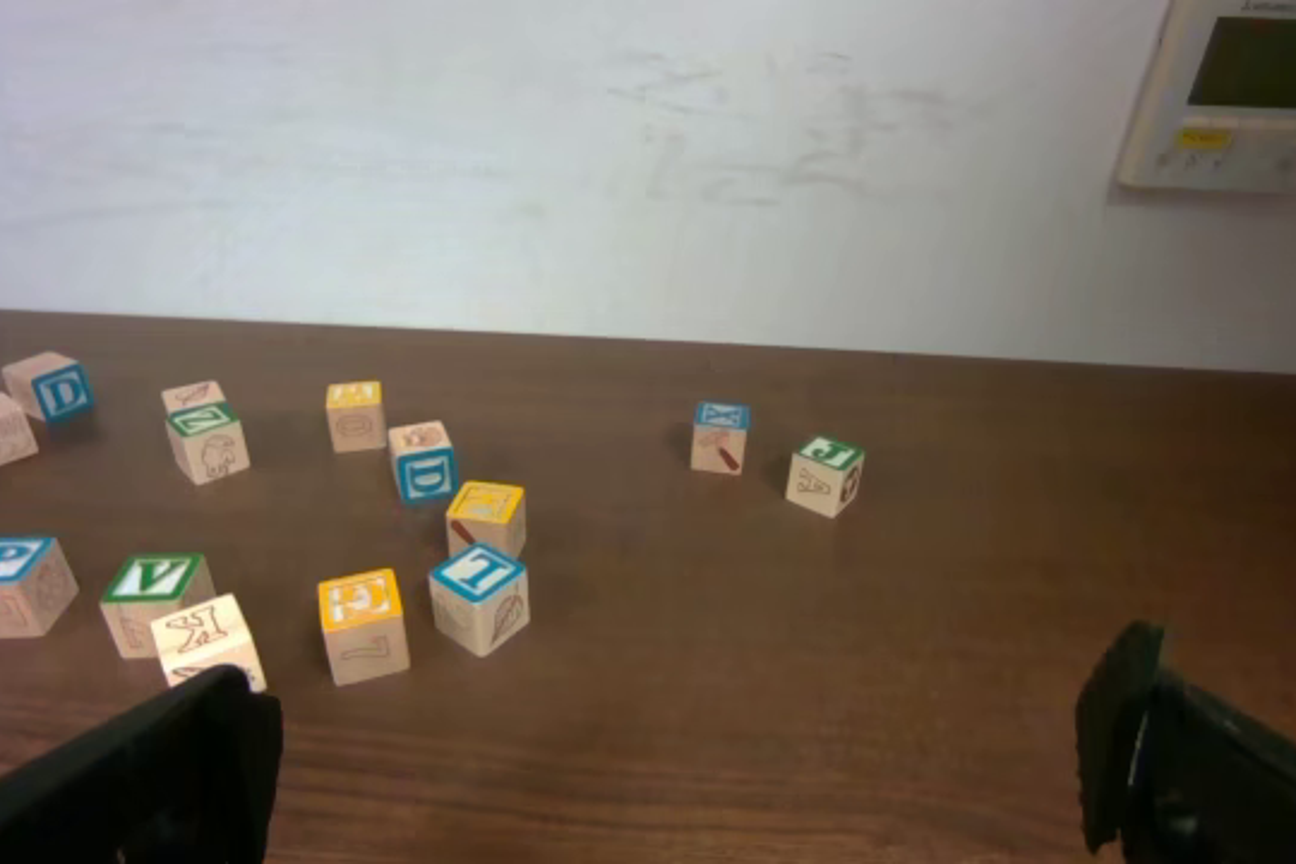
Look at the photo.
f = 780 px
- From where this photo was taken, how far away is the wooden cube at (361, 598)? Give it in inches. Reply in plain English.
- From where the picture was taken, the wooden cube at (361, 598) is about 12.3 inches away.
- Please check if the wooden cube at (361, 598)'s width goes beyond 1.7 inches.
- Nope
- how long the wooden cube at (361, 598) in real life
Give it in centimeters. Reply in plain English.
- From one end to the other, the wooden cube at (361, 598) is roughly 4.0 centimeters.
